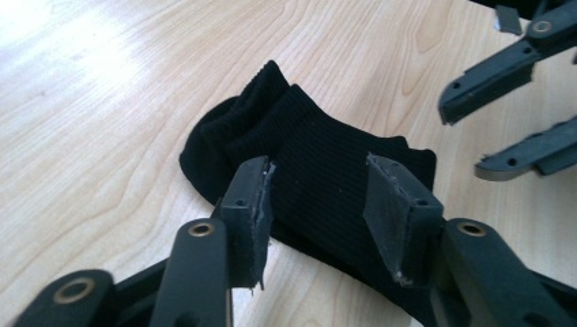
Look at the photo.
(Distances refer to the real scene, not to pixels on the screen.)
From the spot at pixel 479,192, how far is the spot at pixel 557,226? 0.047 metres
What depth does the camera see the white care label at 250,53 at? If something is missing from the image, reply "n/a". n/a
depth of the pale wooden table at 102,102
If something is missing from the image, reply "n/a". 0.193 metres
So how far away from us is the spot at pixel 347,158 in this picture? 0.174 metres
